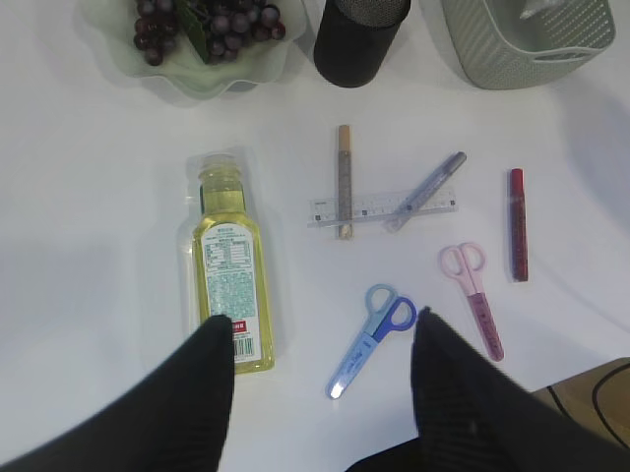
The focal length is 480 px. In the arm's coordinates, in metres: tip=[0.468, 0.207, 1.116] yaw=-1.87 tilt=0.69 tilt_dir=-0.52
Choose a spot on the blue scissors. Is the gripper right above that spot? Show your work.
Blue scissors: at (374, 330)
Going straight down, the gripper lands at: (253, 361)
Offset right in the picture: about 0.119 m
Offset up in the picture: about 0.031 m
Picture right, in the arm's axes = (cos(yaw), sin(yaw)) = (cos(-1.87), sin(-1.87)) = (-0.295, -0.956)
Picture up, in the arm's axes = (-sin(yaw), cos(yaw)) = (0.956, -0.295)
Move = offset right * picture right + offset up * picture up = 0.119 * (-0.295, -0.956) + 0.031 * (0.956, -0.295) = (-0.005, -0.123) m
Goal = tip + move = (0.468, 0.207) + (-0.005, -0.123) = (0.463, 0.084) m
Length of the move = sqrt((-0.005)^2 + (-0.123)^2) = 0.123 m
Lined up (within 0.02 m)? 0.123 >= 0.02, so no
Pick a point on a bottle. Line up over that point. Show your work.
Bottle: at (229, 265)
Going straight down, the gripper lands at: (253, 361)
Offset right in the picture: about -0.024 m
Offset up in the picture: about 0.078 m
Picture right, in the arm's axes = (cos(yaw), sin(yaw)) = (cos(-1.87), sin(-1.87)) = (-0.295, -0.956)
Picture up, in the arm's axes = (-sin(yaw), cos(yaw)) = (0.956, -0.295)
Move = offset right * picture right + offset up * picture up = -0.024 * (-0.295, -0.956) + 0.078 * (0.956, -0.295) = (0.082, 0.000) m
Goal = tip + move = (0.468, 0.207) + (0.082, 0.000) = (0.550, 0.207) m
Length of the move = sqrt(0.082^2 + 0.000^2) = 0.082 m
Lined up before the move (within 0.02 m)? 0.082 >= 0.02, so no
